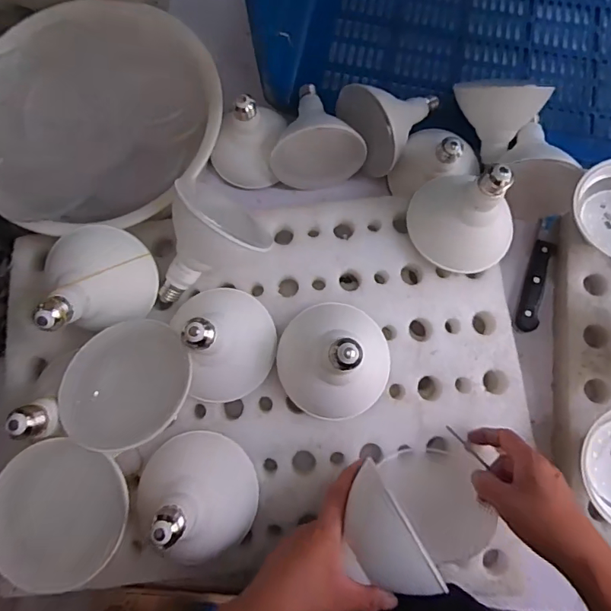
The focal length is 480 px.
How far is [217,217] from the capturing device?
1.620 ft

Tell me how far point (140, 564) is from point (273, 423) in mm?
176

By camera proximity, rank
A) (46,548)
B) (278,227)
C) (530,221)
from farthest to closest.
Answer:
(530,221) > (278,227) > (46,548)

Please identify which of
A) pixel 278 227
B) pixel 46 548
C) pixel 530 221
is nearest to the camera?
pixel 46 548

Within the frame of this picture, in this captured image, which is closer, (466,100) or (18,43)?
(18,43)

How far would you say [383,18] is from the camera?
2.085 feet

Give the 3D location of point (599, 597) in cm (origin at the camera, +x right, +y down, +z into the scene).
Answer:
(20.2, 19.8, 35.4)

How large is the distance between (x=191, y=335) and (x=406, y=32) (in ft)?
1.728

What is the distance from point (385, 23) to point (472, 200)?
1.168 feet

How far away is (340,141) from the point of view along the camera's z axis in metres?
0.555

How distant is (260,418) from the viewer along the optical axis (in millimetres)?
518

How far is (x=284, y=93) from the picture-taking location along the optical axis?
0.601m

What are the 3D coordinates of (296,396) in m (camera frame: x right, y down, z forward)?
(-0.009, 0.088, 0.492)

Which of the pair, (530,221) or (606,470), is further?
(530,221)

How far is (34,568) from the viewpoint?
0.447 m

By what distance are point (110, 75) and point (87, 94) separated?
0.032 metres

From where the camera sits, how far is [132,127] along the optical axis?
51.4 cm

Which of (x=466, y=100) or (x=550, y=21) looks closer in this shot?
(x=466, y=100)

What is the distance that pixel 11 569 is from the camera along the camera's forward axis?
437 mm

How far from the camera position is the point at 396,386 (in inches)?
20.92

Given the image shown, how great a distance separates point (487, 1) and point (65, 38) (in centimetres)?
56.2

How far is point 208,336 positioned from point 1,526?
0.235m

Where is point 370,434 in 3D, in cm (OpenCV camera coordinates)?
(6.7, 12.9, 51.1)
